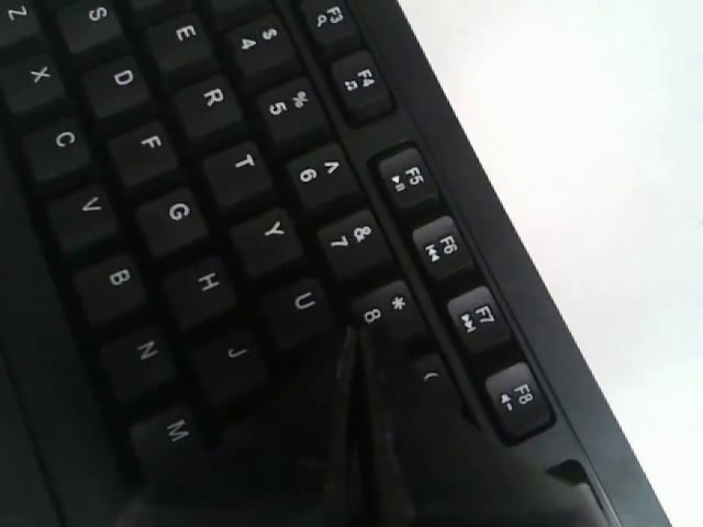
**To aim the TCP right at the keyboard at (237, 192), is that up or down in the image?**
That's a move up.

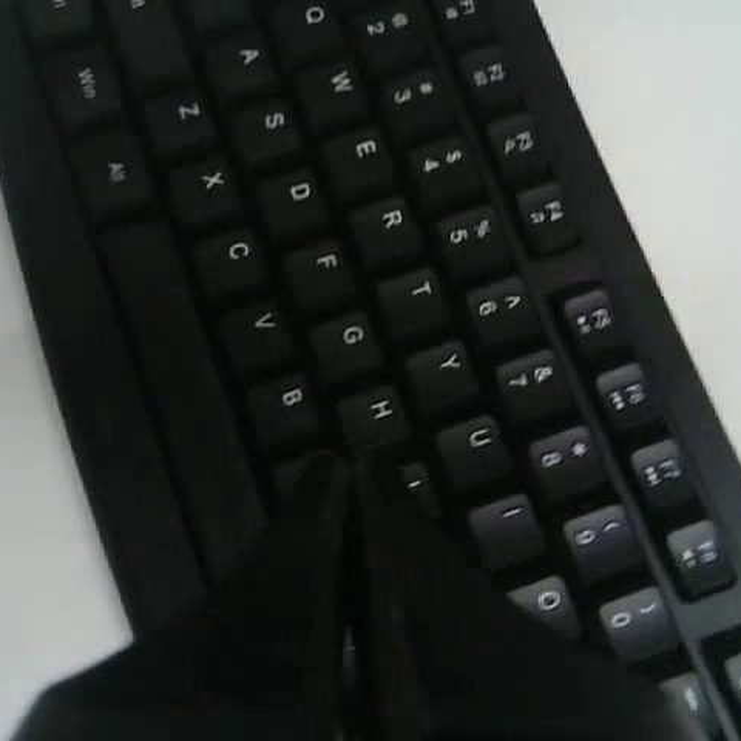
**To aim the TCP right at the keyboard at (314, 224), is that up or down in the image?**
That's a move up.

